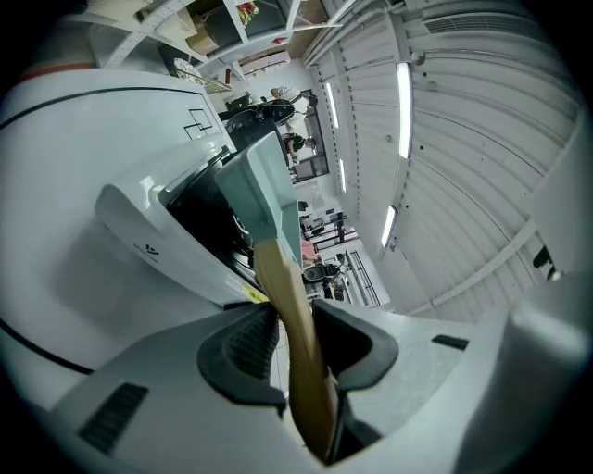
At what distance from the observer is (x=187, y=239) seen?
111mm

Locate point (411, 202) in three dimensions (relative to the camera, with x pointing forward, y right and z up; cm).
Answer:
(217.3, 219.1, 63.0)

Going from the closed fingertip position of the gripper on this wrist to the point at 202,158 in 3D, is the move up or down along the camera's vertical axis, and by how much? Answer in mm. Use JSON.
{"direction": "up", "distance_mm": 165}

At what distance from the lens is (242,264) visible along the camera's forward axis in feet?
0.629

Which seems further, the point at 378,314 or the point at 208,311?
the point at 208,311

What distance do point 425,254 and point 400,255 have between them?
0.908 meters

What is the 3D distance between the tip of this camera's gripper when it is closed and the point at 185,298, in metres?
0.174

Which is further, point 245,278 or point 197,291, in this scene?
point 245,278

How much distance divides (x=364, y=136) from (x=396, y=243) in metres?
2.823

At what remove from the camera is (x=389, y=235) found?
2799 mm

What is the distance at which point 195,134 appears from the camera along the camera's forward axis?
10.43 inches

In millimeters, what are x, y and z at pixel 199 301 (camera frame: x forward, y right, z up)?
(179, -148, -102)

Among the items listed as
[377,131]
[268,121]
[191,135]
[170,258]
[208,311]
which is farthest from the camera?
[377,131]

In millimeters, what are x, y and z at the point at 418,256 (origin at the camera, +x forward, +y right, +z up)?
(2360, 2549, -450)

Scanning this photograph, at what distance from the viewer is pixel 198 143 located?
16.3 centimetres

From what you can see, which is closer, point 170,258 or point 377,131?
point 170,258

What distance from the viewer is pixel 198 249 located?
0.402ft

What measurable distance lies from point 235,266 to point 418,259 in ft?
11.380

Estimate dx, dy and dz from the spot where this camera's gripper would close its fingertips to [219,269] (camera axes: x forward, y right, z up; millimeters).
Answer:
(33, -94, 15)

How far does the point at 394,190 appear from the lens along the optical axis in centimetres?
231.0

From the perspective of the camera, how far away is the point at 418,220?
2.137 m

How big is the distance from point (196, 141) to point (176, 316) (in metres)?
0.249

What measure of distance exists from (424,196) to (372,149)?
5.769ft

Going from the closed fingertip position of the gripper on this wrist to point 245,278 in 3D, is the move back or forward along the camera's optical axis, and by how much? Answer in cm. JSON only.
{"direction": "forward", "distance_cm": 7.8}

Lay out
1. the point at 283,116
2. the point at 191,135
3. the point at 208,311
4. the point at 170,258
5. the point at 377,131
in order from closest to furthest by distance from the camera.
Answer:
the point at 170,258, the point at 208,311, the point at 191,135, the point at 283,116, the point at 377,131

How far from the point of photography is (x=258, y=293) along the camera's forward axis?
0.205 m
